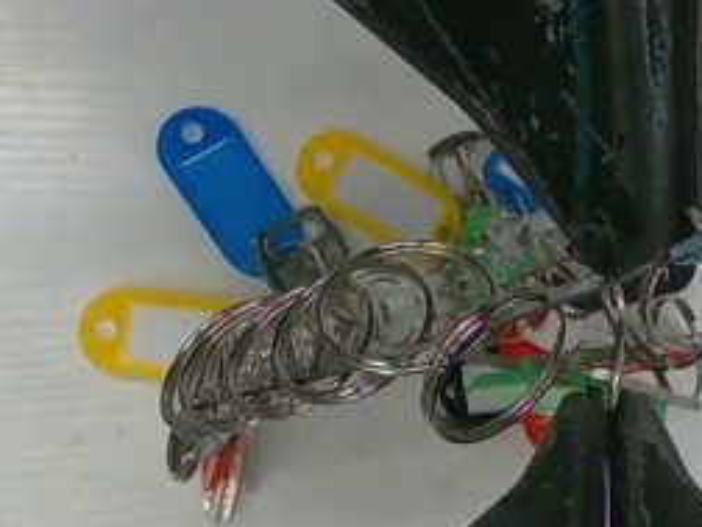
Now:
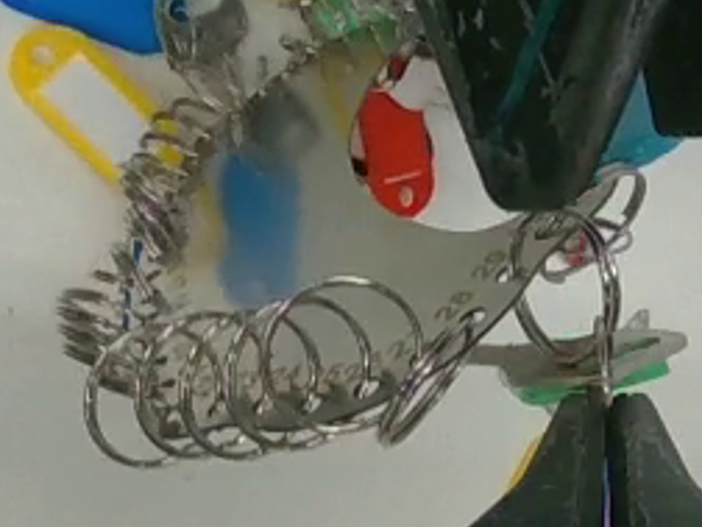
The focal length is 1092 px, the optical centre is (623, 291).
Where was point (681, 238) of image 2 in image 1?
out of view
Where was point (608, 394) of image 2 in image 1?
on the gripper
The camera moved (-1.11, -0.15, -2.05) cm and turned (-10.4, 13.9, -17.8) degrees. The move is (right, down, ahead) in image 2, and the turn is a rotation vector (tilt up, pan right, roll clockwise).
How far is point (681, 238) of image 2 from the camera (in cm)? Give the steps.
Match in image 1: out of view, so can't triangulate
Depth by eye ≈ 40.7 cm
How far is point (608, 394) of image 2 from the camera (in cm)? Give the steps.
Match in image 1: it moves with the camera, so can't triangulate
Depth by eye ≈ 14.3 cm
